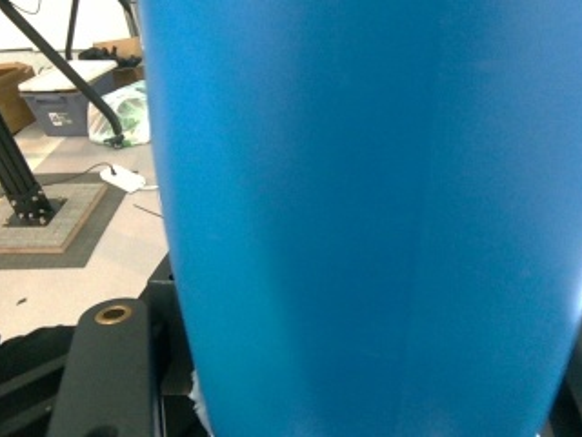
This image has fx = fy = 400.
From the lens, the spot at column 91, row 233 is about 1.56 m away.
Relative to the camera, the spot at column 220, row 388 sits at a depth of 0.07 m.
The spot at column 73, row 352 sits 0.07 m from the camera.
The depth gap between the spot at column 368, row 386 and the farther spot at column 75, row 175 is 1.85 m.
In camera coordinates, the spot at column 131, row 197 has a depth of 1.75 m.
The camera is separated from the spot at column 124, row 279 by 1.35 m.
